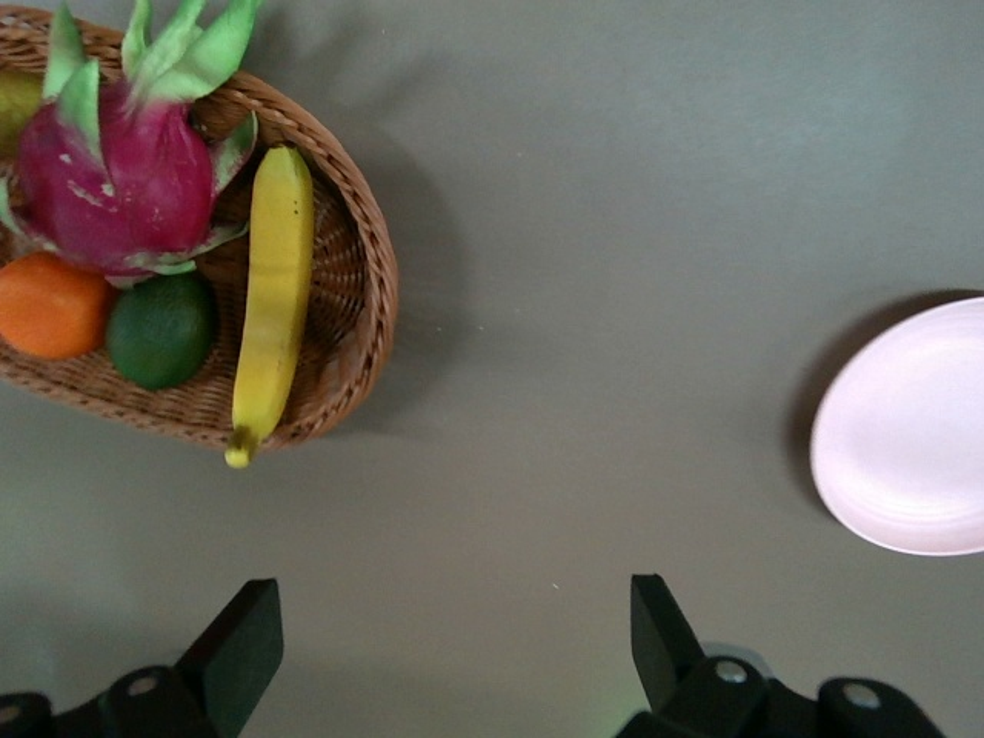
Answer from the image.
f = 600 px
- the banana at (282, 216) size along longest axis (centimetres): 18.7
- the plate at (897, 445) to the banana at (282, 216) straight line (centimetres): 44.6
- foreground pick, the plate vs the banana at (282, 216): banana
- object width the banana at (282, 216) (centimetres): 3.6
